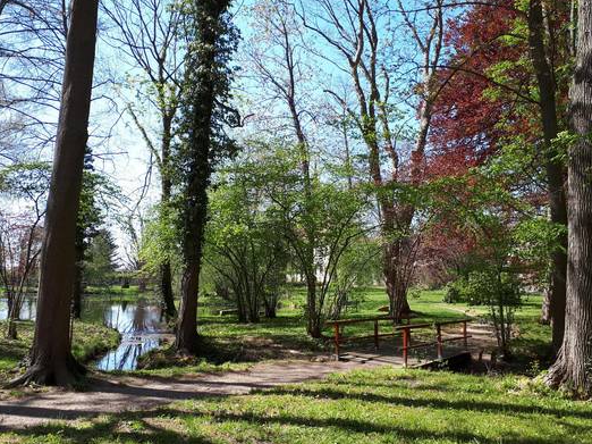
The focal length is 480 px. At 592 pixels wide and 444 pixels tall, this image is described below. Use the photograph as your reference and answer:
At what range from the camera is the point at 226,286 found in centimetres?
2530

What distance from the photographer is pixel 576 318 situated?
726 centimetres

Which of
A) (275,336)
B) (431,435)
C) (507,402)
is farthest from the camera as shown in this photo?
(275,336)

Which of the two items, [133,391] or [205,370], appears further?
[205,370]

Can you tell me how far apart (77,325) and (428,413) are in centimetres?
1682

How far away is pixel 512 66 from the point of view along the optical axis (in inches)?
440

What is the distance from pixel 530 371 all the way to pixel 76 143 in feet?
30.7

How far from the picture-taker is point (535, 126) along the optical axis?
12648mm

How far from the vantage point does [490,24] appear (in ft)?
49.6

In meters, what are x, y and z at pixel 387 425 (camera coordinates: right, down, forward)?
(0.98, 2.18, 5.15)

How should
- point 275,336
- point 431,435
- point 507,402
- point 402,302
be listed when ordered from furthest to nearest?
point 402,302, point 275,336, point 507,402, point 431,435

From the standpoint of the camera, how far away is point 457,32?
62.7 ft

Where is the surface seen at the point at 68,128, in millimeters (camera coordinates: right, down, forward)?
(-3804, -1557, 7929)

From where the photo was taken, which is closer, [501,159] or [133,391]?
[133,391]

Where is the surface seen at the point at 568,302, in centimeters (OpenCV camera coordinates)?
(429, 127, 750)

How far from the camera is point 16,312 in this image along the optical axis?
1428 centimetres

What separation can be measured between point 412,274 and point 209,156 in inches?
372

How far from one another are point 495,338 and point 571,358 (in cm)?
763

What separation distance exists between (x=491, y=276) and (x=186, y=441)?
26.4ft

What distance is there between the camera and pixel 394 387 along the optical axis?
291 inches

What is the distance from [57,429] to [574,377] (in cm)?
699

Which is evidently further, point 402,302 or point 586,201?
point 402,302

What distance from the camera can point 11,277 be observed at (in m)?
16.4
